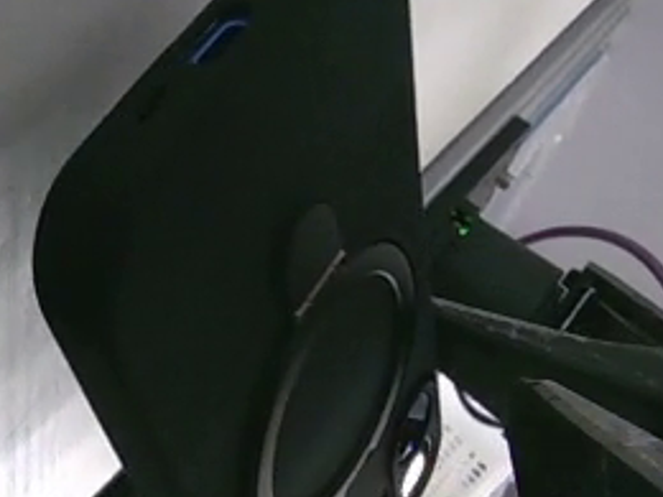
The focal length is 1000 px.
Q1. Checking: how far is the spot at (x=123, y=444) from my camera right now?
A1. 13.2 cm or so.

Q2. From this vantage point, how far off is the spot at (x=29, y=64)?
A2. The spot at (x=29, y=64) sits about 12.6 cm away.

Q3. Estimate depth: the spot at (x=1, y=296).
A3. The spot at (x=1, y=296) sits about 15.8 cm away.

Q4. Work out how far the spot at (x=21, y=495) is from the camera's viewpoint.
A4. I'd estimate 22.6 cm.

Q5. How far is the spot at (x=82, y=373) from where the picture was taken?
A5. I'd say 12.2 cm.

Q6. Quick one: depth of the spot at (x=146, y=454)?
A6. Estimated at 13.3 cm.

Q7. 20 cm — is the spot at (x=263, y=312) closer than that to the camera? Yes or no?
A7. Yes

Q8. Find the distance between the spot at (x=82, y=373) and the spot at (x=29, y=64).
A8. Estimated: 4.0 cm.

